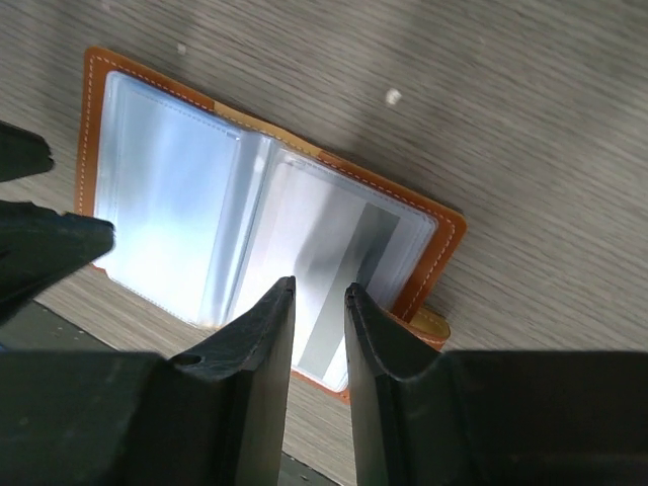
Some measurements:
Query: how far is pixel (236, 128) from pixel (584, 64) in real life
No need to be exact.
Result: approximately 4 in
Query: What is the distance between the camera and pixel (252, 471)? No need to be exact.
Result: approximately 3 in
Query: Ranking pixel (584, 64) and pixel (21, 29) by distance from the camera, which comes out farther?
Result: pixel (21, 29)
Query: What's the z-distance of pixel (621, 191) from the camera? No need to be exact.
Result: approximately 5 in
